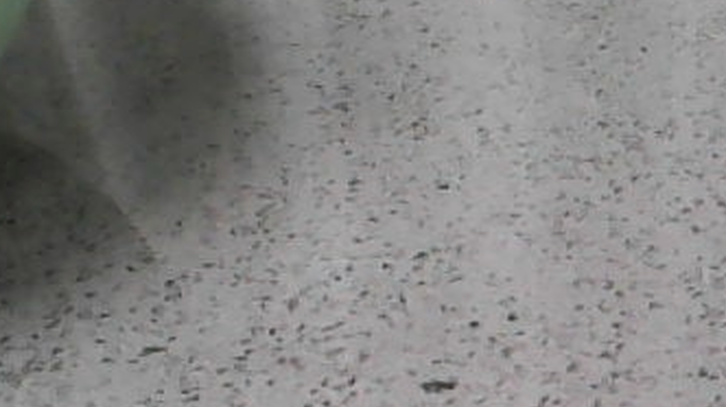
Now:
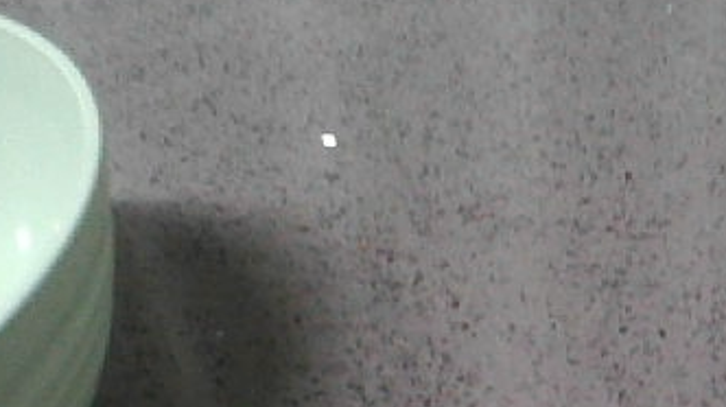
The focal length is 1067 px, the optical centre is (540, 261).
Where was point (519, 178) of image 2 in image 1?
out of view
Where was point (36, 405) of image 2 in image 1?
out of view
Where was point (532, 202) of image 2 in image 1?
out of view
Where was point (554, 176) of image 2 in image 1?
out of view
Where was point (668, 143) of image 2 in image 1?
out of view
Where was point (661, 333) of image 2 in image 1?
[642, 49]
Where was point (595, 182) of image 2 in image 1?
out of view
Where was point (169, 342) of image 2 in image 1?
[117, 53]
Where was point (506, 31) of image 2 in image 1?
out of view
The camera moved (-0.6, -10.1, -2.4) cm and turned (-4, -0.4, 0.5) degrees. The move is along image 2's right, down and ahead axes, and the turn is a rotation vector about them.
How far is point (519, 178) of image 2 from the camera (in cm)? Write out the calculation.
Match in image 1: out of view, so can't triangulate
Depth by eye ~ 37.5 cm
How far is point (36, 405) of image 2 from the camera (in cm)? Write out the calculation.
Match in image 1: out of view, so can't triangulate
Depth by eye ~ 20.8 cm
